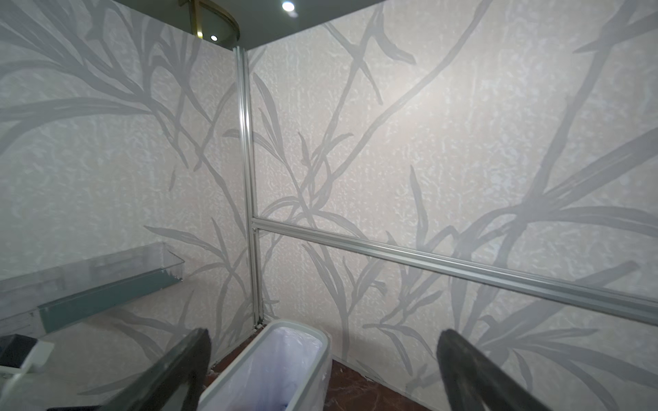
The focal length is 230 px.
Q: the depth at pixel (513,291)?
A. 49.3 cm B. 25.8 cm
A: A. 49.3 cm
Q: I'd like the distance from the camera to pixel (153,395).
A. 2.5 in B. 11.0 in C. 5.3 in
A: A. 2.5 in
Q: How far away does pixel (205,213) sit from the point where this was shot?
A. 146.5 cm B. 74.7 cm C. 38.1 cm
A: B. 74.7 cm
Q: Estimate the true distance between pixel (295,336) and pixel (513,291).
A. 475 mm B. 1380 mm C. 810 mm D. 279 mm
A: A. 475 mm
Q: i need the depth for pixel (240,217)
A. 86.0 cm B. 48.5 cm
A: A. 86.0 cm
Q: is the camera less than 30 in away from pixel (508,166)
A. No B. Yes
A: B. Yes
